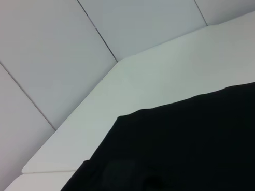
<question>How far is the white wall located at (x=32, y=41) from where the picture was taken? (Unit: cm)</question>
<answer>96.7</answer>
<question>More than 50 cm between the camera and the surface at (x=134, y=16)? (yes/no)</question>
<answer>yes</answer>
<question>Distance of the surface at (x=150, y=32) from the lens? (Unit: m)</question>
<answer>1.054</answer>
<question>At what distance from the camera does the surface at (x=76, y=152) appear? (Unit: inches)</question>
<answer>29.6</answer>
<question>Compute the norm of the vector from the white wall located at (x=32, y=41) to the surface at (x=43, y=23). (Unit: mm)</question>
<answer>77</answer>
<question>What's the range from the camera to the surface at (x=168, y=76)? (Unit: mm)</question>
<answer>811</answer>
